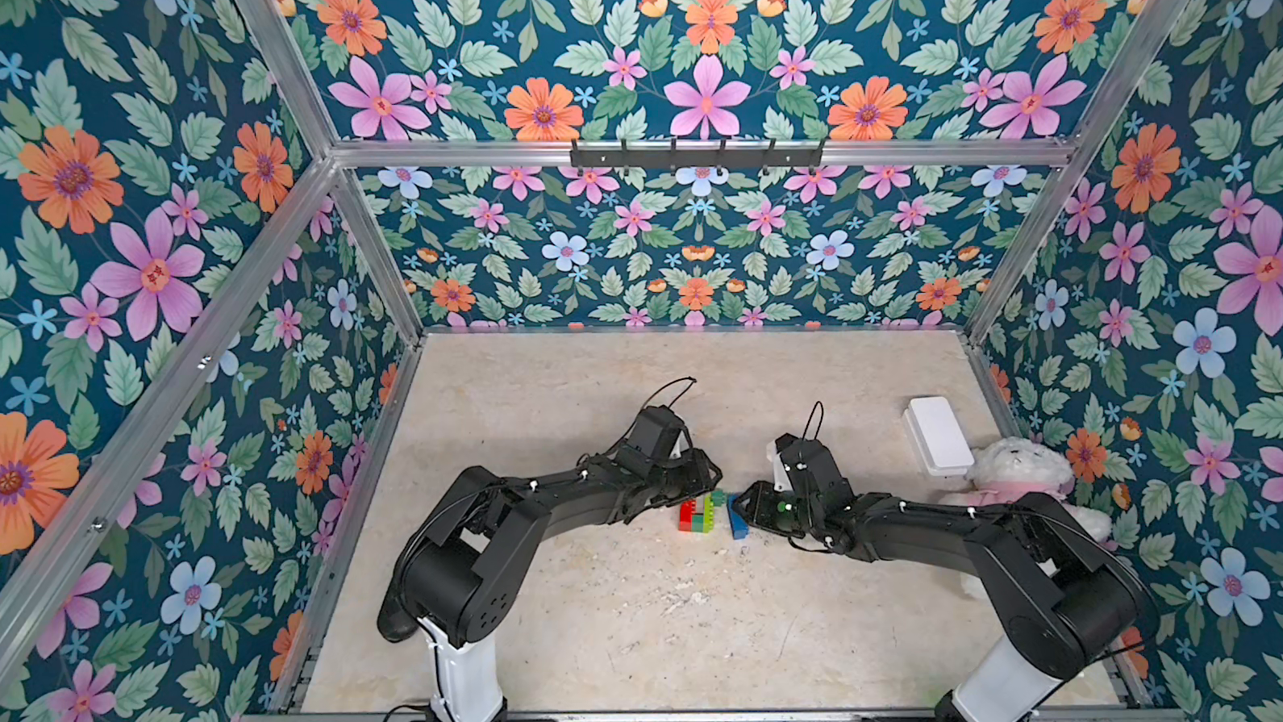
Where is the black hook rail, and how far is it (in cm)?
(579, 158), 92.9 cm
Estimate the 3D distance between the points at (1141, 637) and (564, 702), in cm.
82.8
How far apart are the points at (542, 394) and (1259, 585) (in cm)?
104.4
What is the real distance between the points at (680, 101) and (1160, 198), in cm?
68.6
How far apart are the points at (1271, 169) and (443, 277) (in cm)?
122.6
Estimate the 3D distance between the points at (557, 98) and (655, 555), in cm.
71.4
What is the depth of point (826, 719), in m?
0.78
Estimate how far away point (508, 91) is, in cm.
88.4
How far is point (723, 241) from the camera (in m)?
1.10
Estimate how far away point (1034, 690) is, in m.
0.54
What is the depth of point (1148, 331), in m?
0.83
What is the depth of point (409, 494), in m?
0.99
